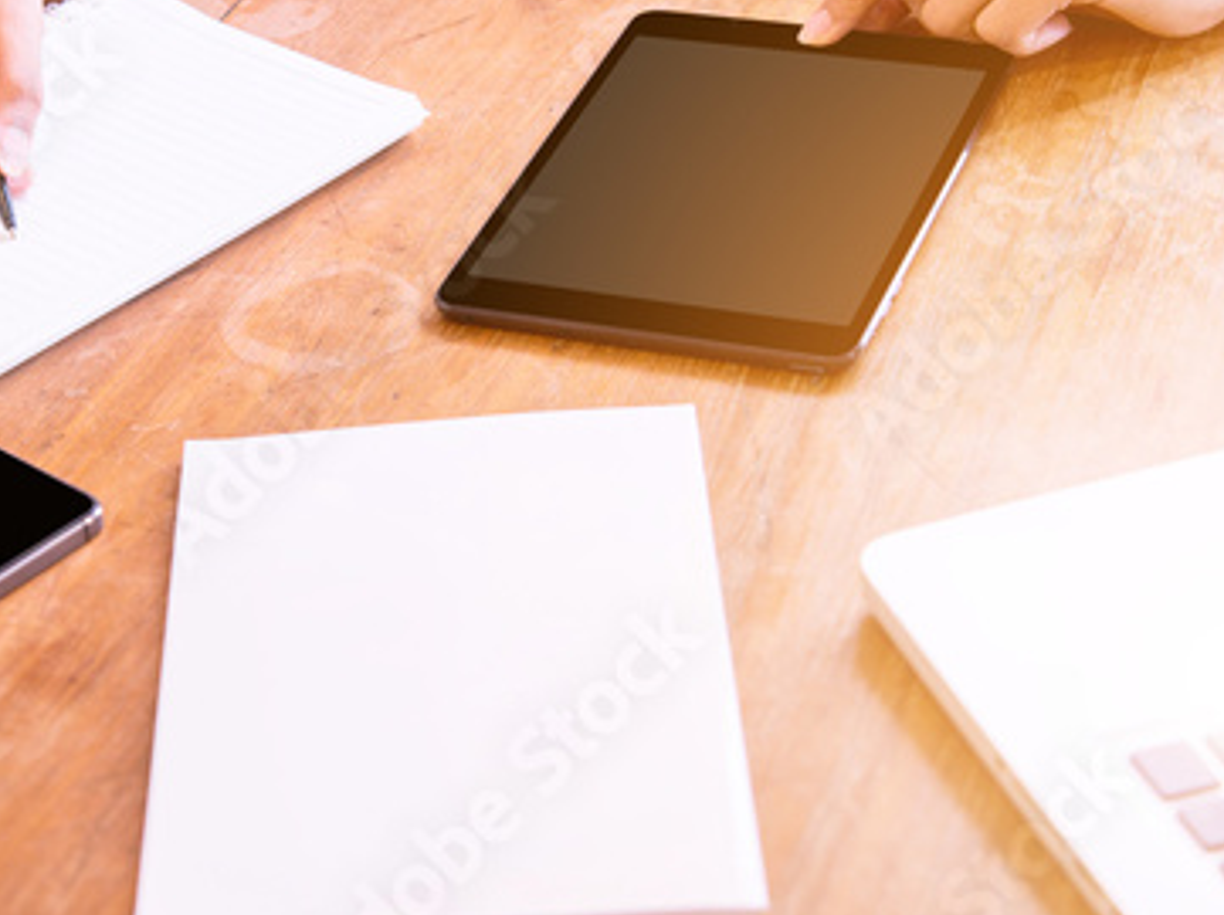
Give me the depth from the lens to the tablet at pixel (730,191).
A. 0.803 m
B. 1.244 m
A.

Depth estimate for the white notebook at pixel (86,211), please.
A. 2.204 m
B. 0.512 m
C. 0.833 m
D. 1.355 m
C.

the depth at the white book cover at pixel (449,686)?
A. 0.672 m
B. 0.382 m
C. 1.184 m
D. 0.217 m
A.

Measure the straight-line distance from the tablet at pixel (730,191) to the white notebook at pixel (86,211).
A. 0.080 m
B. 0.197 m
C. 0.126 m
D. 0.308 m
B.

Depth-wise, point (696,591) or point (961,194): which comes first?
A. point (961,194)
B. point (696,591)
B.

